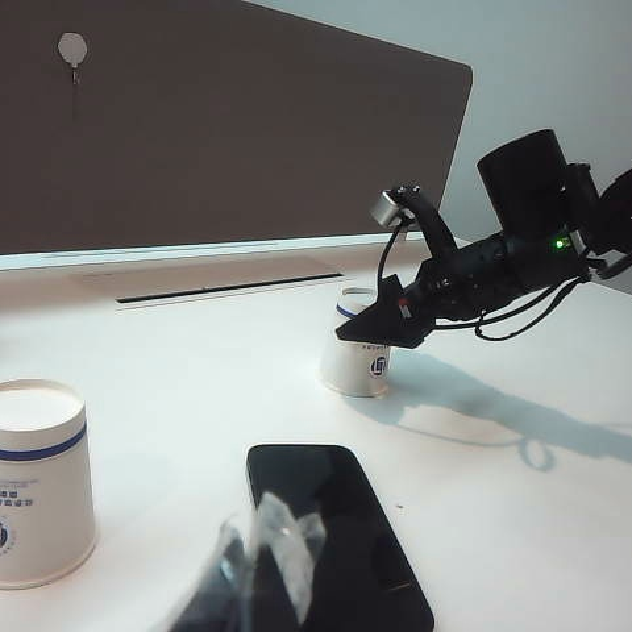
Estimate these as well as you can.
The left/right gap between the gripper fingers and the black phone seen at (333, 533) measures 2.5 centimeters right.
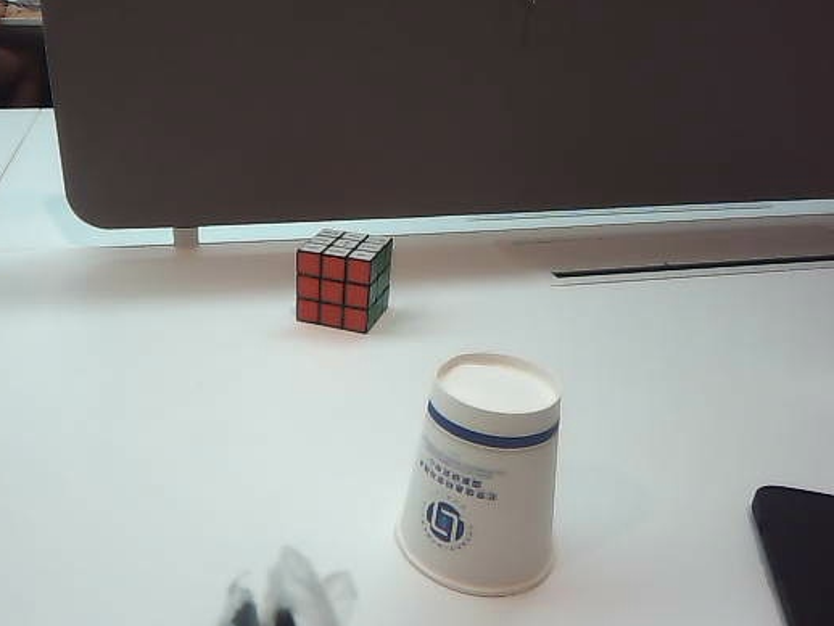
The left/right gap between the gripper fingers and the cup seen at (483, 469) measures 6.8 centimeters right.
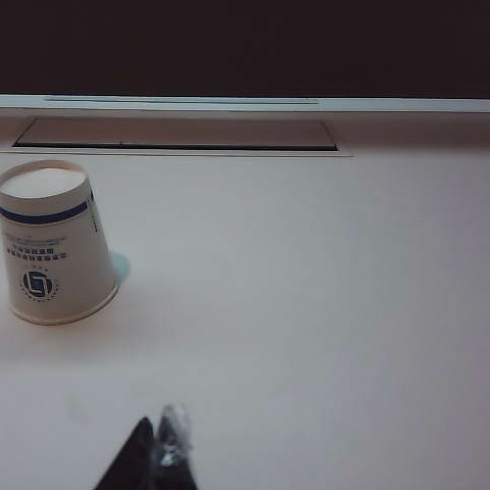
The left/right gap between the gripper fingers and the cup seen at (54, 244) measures 8.2 centimeters left.
